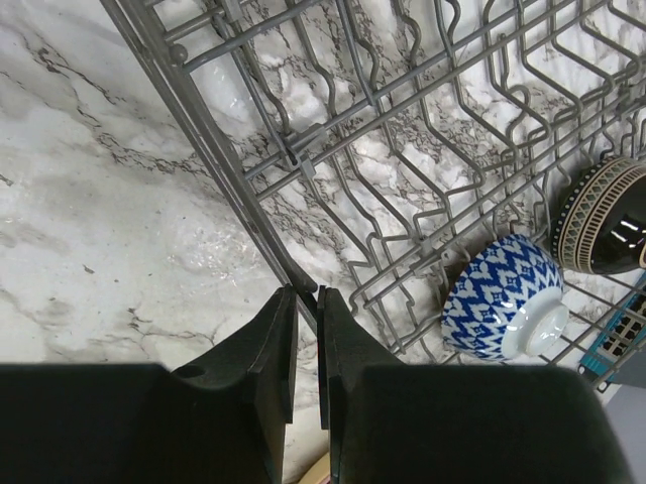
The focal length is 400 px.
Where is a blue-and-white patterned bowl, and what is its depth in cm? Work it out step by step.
Position in the image: (506, 312)
Edge pixels: (479, 357), (542, 251)
Size in pixels = sqrt((542 - 479)**2 + (357 - 251)**2) = 123 px
Actual size ~ 9.8 cm
Distance from the camera = focal length * actual size / size in pixels = 400 * 9.8 / 123 = 31.9 cm
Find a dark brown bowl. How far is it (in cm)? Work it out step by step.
Position in the image: (600, 224)
Edge pixels: (598, 164), (598, 273)
Size in pixels = 273 - 164 = 109 px
Actual size ~ 9.3 cm
Distance from the camera = focal length * actual size / size in pixels = 400 * 9.3 / 109 = 34.1 cm
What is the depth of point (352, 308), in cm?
29.8
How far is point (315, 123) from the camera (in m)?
0.216
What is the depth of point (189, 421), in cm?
4.3
